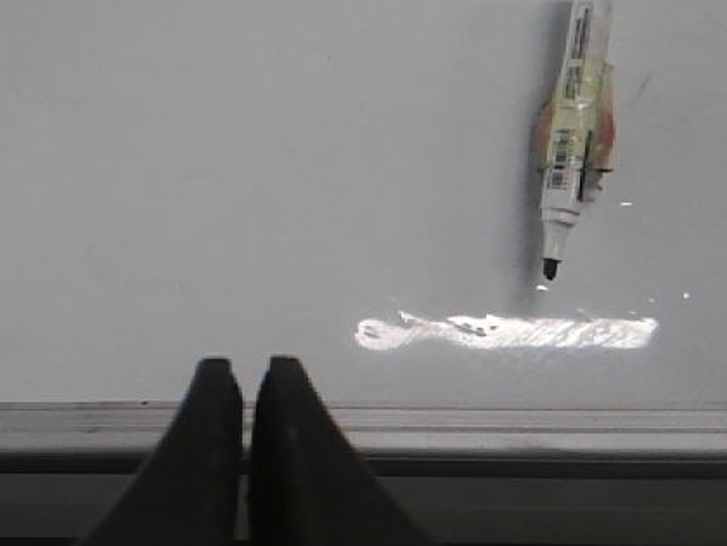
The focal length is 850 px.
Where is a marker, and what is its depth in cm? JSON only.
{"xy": [577, 120], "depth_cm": 32.2}
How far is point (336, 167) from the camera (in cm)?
34.8
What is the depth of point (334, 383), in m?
0.33
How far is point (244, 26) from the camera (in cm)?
36.7
